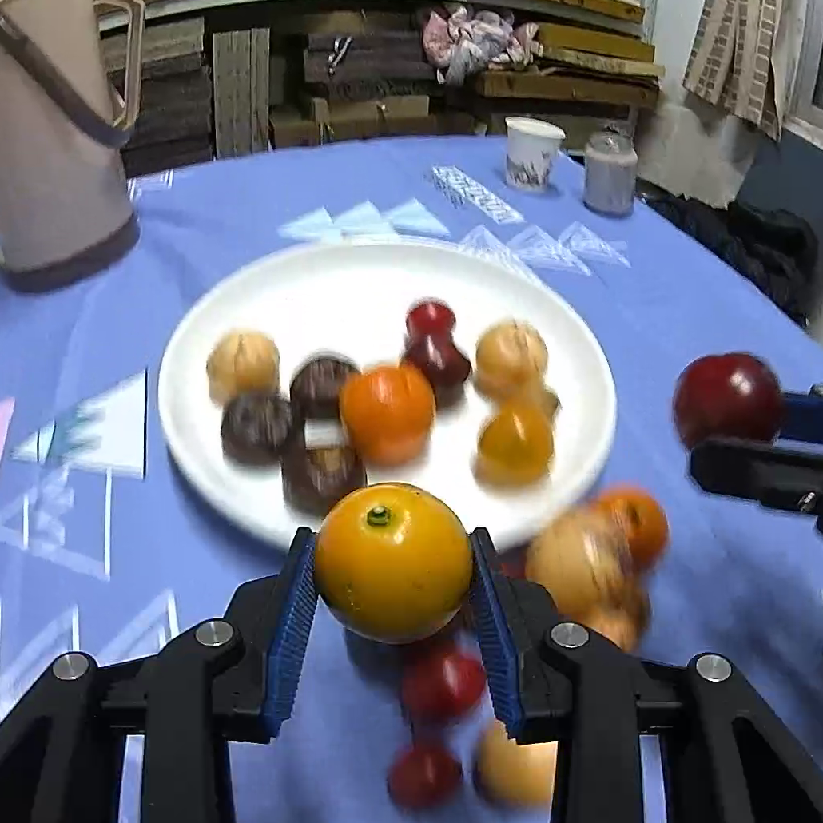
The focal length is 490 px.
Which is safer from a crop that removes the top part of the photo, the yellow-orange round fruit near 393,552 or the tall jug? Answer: the yellow-orange round fruit
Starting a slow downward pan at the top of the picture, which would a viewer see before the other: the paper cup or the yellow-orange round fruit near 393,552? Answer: the paper cup
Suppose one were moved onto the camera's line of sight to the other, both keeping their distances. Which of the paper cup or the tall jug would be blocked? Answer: the paper cup
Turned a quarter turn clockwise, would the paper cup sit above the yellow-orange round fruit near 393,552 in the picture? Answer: no
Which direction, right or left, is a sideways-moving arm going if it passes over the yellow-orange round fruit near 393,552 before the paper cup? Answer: right
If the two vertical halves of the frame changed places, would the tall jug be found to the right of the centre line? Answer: yes
